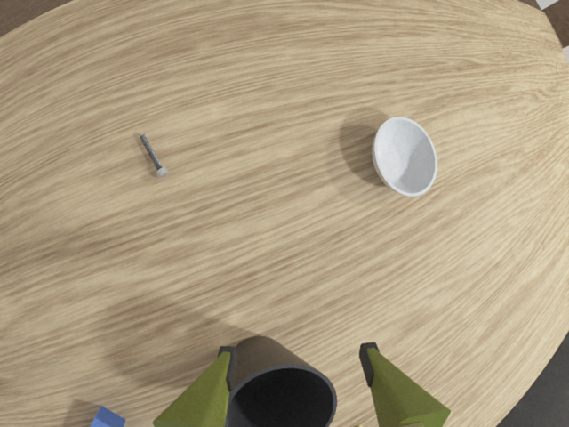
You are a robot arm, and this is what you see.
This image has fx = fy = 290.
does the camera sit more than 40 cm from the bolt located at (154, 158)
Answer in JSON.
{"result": false}

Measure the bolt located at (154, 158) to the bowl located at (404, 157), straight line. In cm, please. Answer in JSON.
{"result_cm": 26.5}

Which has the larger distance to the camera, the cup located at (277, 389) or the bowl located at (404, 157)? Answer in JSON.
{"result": "bowl"}

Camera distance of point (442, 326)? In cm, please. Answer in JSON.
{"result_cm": 32.4}

